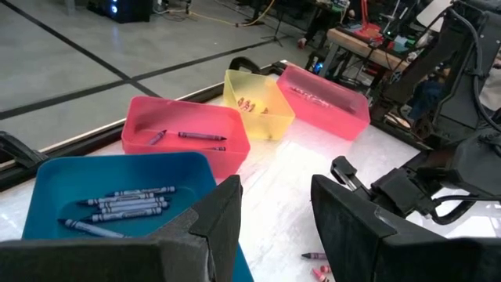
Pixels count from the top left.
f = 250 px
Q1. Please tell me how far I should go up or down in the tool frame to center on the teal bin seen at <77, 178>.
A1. down by 8.6 cm

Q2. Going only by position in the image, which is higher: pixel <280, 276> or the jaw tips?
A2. the jaw tips

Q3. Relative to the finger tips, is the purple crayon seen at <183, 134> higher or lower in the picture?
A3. higher

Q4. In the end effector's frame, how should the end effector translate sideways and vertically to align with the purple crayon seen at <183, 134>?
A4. left by 13.5 cm, then down by 8.4 cm

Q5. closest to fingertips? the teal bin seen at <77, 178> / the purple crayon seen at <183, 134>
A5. teal bin

